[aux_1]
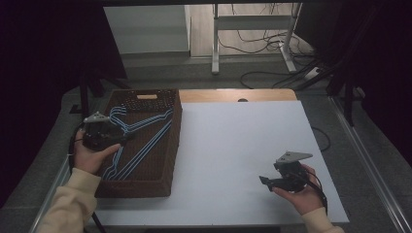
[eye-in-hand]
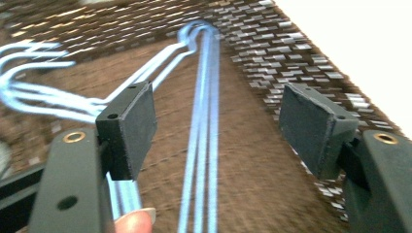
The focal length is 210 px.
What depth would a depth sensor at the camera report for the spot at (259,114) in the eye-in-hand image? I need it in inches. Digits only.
10.9
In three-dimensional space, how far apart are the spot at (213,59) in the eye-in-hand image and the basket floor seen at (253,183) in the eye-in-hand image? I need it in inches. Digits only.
7.3
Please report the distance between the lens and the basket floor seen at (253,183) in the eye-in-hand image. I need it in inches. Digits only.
9.1
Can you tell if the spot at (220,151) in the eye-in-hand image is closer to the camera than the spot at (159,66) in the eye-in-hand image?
Yep.
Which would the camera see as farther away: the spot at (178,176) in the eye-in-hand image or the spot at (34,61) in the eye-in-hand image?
spot at (34,61) in the eye-in-hand image
